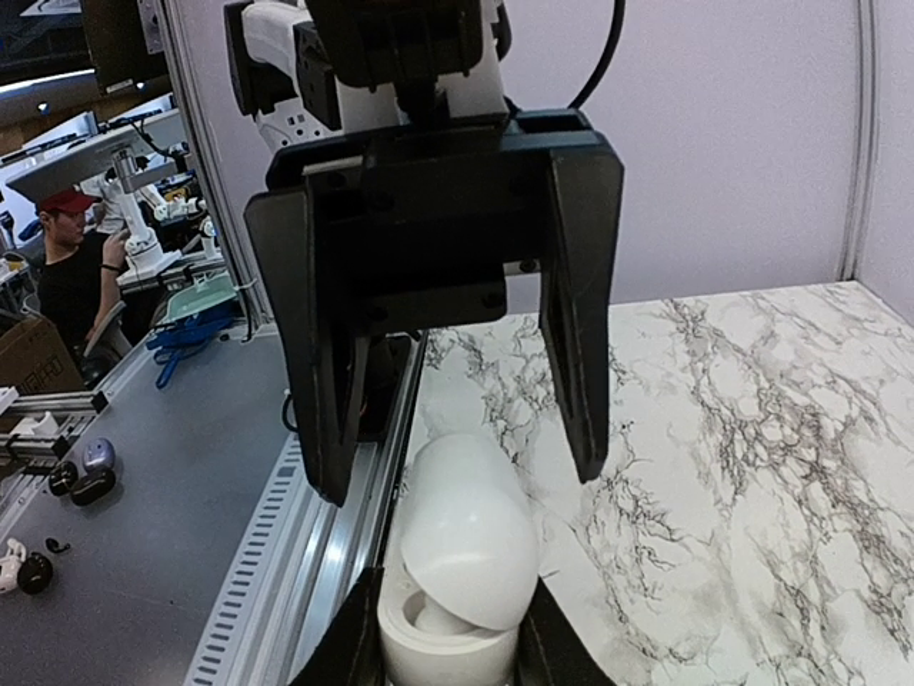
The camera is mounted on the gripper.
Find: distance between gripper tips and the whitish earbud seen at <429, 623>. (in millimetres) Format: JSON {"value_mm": 28}
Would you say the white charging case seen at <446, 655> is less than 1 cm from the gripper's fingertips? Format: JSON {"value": false}
